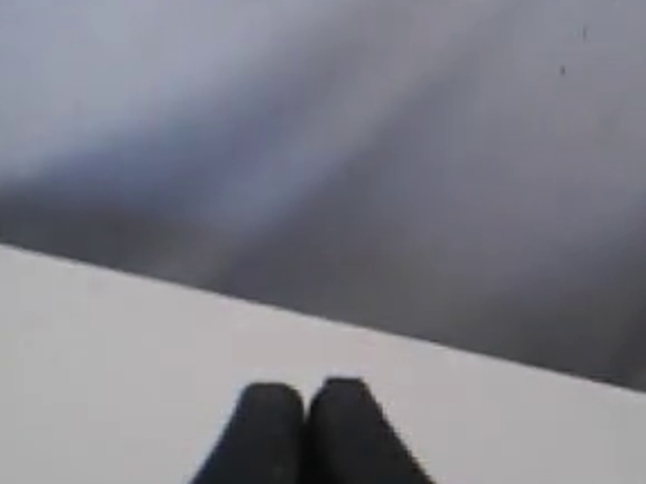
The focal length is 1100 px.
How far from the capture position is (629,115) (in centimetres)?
87.5

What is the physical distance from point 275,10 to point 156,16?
88 mm

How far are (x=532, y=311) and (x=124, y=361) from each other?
1.445 ft

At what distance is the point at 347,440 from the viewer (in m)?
0.101

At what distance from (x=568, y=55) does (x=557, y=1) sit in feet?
0.146

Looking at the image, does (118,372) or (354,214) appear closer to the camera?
(118,372)

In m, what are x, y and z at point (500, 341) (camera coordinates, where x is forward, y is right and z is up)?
(0.976, 0.156, -0.086)

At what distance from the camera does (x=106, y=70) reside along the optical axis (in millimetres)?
823

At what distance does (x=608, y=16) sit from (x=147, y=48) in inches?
13.71

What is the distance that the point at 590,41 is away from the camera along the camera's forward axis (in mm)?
847

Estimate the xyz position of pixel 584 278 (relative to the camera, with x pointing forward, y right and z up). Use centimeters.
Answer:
(94.5, 22.1, -3.0)

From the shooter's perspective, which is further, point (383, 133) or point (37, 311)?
point (383, 133)

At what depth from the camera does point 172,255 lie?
0.902m

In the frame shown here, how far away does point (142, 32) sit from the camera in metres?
0.812

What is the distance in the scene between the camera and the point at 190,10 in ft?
2.649

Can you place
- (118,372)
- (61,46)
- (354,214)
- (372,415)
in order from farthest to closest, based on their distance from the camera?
1. (354,214)
2. (61,46)
3. (118,372)
4. (372,415)

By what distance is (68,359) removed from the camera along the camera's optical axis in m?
0.620

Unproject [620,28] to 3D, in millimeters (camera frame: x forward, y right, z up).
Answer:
(843, 225, 163)

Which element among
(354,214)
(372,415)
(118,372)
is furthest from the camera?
(354,214)

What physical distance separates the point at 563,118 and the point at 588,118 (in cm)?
1.9

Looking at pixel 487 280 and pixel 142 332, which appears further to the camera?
pixel 487 280

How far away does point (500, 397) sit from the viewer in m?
0.716

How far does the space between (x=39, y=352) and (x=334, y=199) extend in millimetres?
340
